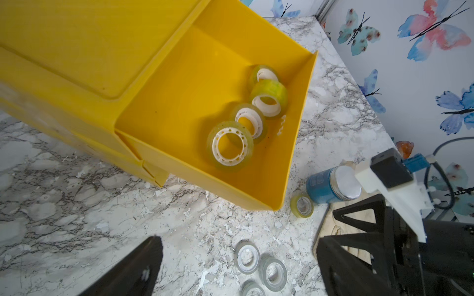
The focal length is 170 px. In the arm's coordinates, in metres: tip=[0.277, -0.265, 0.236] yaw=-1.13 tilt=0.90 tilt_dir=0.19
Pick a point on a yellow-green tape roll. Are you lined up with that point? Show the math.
Yellow-green tape roll: at (267, 88)
Spot straight below the gripper: (201, 232)
Gap right in the picture ≈ 0.042 m
Gap up in the picture ≈ 0.141 m
Picture right, in the arm's axes = (cos(yaw), sin(yaw)) = (cos(-1.13), sin(-1.13)) = (0.427, -0.904)
Picture up, in the arm's axes = (-sin(yaw), cos(yaw)) = (0.904, 0.427)
Move = gap right × picture right + gap up × picture up = 0.042 × (0.427, -0.904) + 0.141 × (0.904, 0.427) = (0.145, 0.022) m
New position = tip + move = (0.277, -0.265) + (0.145, 0.022) = (0.422, -0.243) m
Distance to move = √(0.145² + 0.022²) = 0.147 m
Lined up (within 0.02 m)? 0.147 ≥ 0.02, so no
